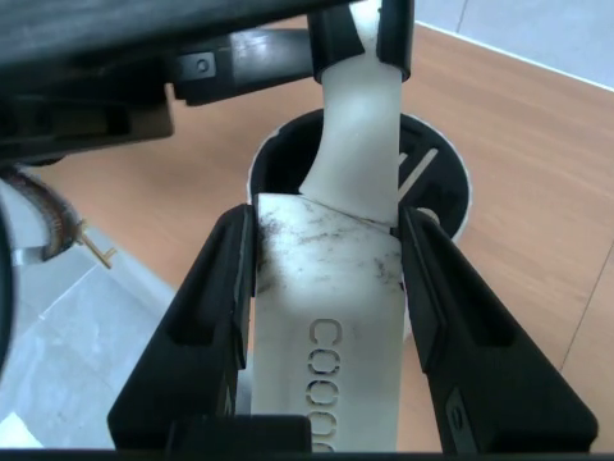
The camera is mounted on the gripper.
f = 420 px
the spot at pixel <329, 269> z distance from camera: 4.9 inches
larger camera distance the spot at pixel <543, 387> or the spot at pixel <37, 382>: the spot at pixel <37, 382>
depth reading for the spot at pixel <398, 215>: 5.0 inches
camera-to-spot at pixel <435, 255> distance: 4.3 inches
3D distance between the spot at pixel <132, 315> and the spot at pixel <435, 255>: 54.2 inches
